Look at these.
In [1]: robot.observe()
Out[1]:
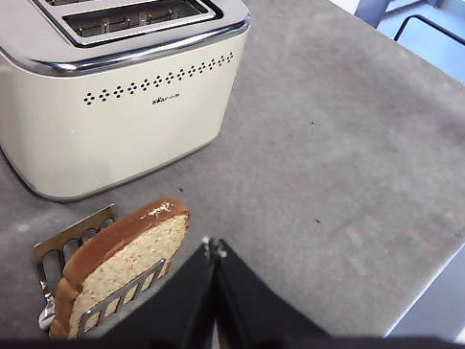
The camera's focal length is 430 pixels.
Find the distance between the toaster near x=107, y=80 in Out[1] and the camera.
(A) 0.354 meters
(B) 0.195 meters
(A) 0.354 meters
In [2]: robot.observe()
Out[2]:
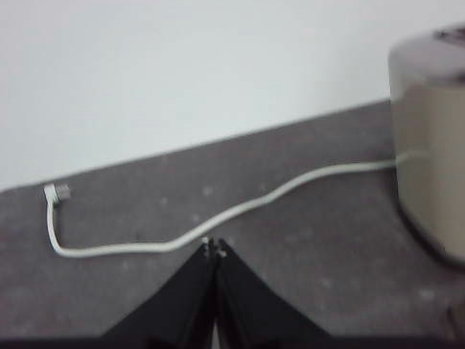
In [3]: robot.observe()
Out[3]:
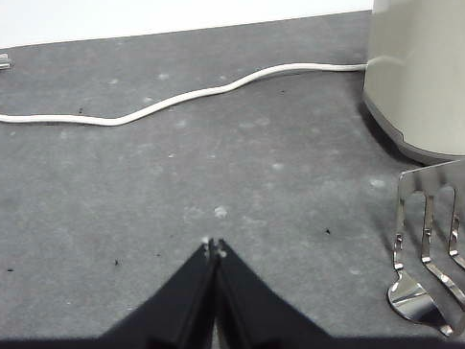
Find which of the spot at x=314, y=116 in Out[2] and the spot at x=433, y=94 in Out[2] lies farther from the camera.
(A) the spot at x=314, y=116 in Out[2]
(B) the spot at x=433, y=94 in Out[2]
(A) the spot at x=314, y=116 in Out[2]
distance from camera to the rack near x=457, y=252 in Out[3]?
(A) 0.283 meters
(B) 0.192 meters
(A) 0.283 meters
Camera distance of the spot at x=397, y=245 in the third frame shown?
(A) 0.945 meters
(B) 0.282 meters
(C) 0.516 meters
(B) 0.282 meters
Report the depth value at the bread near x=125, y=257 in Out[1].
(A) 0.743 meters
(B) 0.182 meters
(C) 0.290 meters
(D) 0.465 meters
(C) 0.290 meters
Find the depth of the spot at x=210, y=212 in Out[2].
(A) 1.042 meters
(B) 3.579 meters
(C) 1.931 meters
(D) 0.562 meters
(D) 0.562 meters
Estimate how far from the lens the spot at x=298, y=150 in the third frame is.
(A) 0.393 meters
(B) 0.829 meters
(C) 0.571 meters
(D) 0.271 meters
(A) 0.393 meters
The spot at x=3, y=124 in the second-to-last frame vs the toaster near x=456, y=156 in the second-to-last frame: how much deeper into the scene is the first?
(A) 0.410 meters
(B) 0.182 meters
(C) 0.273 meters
(A) 0.410 meters
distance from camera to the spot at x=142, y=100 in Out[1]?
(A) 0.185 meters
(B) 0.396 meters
(B) 0.396 meters
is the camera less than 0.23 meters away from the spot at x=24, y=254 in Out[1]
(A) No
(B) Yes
(A) No
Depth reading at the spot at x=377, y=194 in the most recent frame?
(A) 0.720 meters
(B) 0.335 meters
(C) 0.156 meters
(B) 0.335 meters
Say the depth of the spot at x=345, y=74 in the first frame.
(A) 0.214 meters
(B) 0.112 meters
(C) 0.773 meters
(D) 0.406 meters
(C) 0.773 meters
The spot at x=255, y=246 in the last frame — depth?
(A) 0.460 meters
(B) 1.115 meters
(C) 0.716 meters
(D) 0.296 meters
(D) 0.296 meters
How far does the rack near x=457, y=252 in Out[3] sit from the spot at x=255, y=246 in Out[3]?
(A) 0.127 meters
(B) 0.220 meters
(A) 0.127 meters
